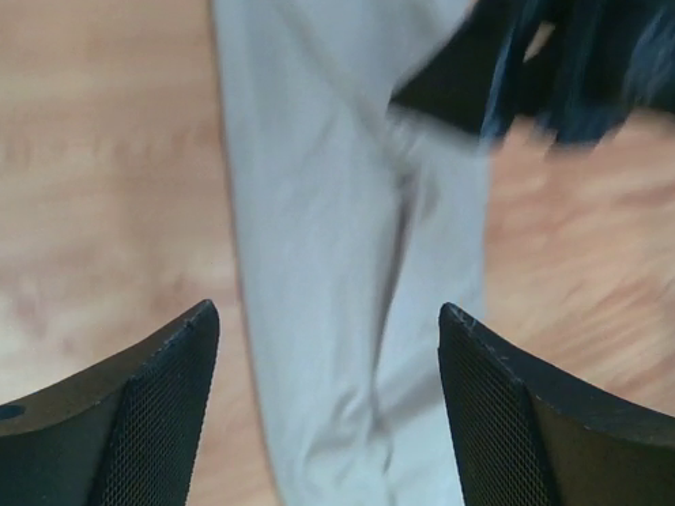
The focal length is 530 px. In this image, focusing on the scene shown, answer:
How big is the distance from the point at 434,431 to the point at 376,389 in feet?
0.24

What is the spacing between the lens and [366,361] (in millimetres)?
431

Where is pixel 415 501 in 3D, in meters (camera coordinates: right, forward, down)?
(0.067, 0.453, 0.211)

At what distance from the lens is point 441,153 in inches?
18.05

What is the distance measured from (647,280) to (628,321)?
0.168ft

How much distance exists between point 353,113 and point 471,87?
0.18m

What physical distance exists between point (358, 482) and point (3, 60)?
39.4 centimetres

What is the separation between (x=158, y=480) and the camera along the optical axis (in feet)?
0.33

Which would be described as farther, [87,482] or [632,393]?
[632,393]

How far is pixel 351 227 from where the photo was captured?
42.4cm

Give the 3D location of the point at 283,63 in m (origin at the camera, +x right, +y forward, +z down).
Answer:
(-0.041, 0.399, -0.144)

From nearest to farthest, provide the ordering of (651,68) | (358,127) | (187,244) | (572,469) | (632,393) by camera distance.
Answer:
(572,469)
(651,68)
(187,244)
(358,127)
(632,393)

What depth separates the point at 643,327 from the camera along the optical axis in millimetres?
569

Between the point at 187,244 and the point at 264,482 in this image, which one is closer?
the point at 187,244

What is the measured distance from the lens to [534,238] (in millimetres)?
504

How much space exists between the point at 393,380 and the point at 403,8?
31.1 centimetres

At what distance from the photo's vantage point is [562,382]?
9.3 centimetres

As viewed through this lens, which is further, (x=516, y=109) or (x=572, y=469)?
(x=516, y=109)

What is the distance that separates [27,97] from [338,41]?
0.742 ft

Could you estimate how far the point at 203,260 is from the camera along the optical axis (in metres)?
0.38

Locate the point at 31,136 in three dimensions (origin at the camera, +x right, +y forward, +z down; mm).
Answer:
(-194, 330, -74)

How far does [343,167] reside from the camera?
1.379 feet

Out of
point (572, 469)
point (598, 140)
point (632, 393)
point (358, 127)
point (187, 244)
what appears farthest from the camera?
point (632, 393)
